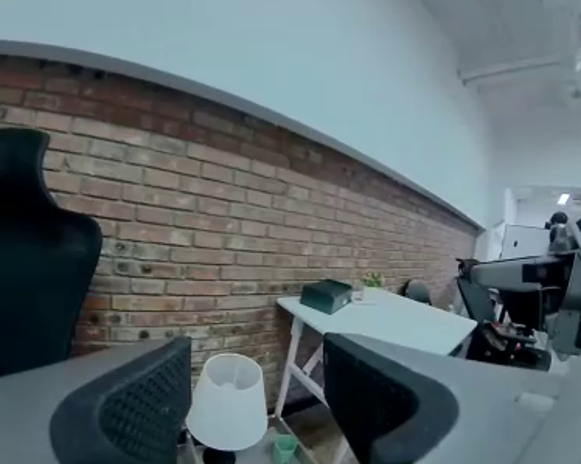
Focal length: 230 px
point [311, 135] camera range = 35.7 inches
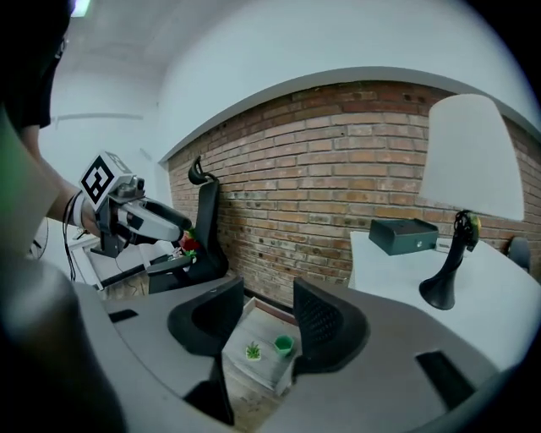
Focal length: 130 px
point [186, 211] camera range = 53.8 inches
